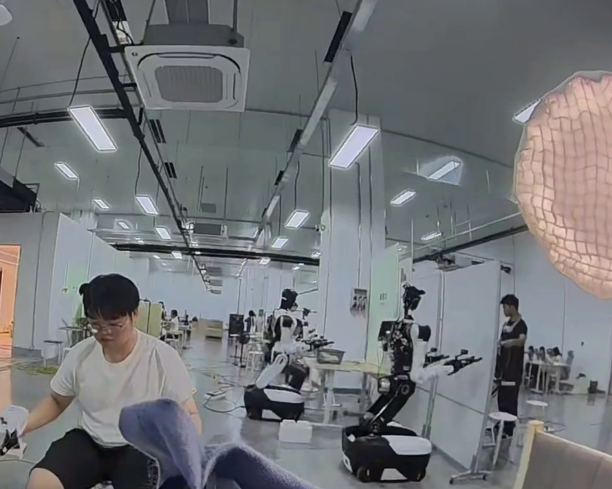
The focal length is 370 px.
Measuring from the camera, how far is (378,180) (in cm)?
667.5

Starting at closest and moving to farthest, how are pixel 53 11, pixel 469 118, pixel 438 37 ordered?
pixel 53 11 → pixel 438 37 → pixel 469 118

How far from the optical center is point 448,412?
3.149 metres

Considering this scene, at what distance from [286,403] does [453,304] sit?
203.8 centimetres

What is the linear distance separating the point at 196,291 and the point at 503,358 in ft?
17.912

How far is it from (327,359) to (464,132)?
16.636 ft

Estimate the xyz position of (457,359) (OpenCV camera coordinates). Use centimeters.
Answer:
(121.3, 81.2, 266.5)

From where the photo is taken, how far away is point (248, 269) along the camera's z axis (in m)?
7.071

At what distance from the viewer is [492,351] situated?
2.677 meters

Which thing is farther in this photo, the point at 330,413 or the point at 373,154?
the point at 373,154

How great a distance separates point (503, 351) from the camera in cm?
388.1

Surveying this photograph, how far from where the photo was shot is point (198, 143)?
275.95 inches

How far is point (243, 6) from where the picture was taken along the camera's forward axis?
420.0cm

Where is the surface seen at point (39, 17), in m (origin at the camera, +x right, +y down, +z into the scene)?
(-3.153, -3.331, 3.476)

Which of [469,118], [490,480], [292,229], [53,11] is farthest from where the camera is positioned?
[292,229]

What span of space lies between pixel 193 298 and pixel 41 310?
2965 mm

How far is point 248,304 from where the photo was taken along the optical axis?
6884 mm

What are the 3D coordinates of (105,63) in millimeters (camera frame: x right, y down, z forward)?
(-1801, -1912, 3027)

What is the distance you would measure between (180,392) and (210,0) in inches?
186.24

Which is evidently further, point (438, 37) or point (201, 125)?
point (201, 125)

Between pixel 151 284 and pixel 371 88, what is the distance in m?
5.423

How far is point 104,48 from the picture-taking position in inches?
110.88

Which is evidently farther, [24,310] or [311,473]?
[24,310]
